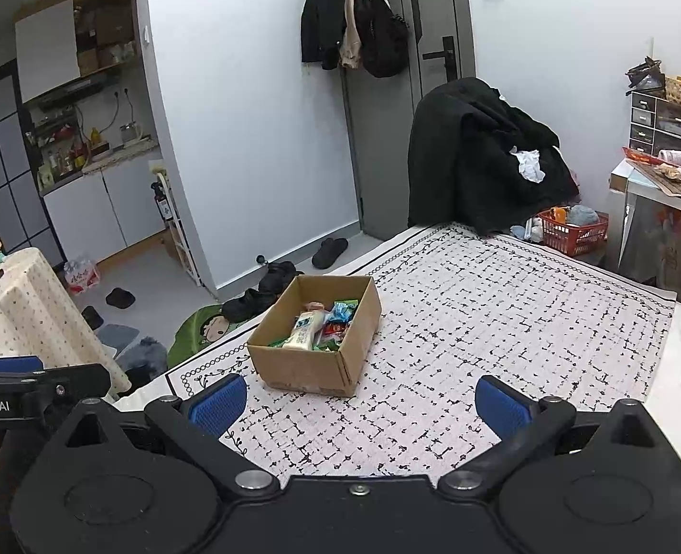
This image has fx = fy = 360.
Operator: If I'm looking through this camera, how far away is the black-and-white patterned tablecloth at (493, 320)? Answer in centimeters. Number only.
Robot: 59.9
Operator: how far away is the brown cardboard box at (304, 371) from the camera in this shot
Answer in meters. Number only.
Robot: 0.509
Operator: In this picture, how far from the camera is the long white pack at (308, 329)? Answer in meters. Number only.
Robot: 0.568
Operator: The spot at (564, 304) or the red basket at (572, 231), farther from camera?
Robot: red basket at (572, 231)
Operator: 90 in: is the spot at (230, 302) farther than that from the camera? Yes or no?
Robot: No.
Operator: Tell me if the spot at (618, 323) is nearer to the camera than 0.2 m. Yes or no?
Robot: No.
